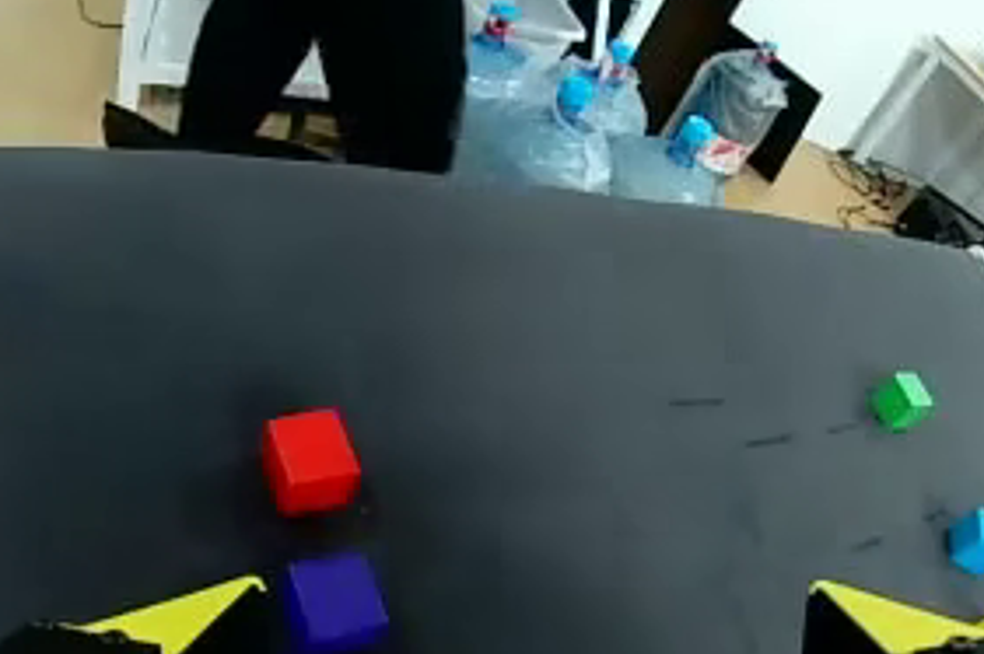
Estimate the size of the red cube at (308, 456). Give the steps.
Real span: about 3.9 cm
Edge pixels: (295, 417), (326, 510)
Span in pixels = sqrt((326 - 295)^2 + (510 - 417)^2) = 98 px
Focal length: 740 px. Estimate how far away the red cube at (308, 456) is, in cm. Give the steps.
Depth = focal length * real span / span in pixels = 740 * 3.9 / 98 = 29.4 cm
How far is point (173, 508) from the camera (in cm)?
26.2
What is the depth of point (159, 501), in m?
0.261
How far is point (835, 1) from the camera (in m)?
2.342
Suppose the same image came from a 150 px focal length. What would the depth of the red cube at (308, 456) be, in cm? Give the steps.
Depth = focal length * real span / span in pixels = 150 * 3.9 / 98 = 6.0 cm
